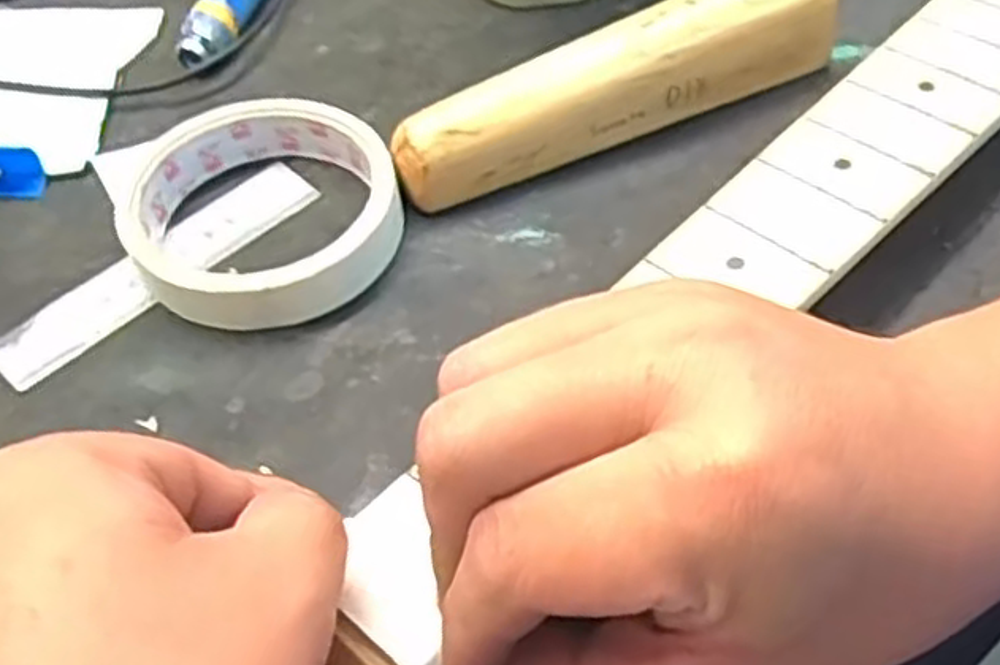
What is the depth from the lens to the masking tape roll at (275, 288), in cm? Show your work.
Edge pixels: (114, 218), (405, 218)
True size across the view ≈ 9.9 cm
Apparent size = 405 − 114 = 291 px
Focal length ≈ 970 px
Distance = focal length × true size ÷ apparent size = 970 × 9.9 ÷ 291 = 33.0 cm
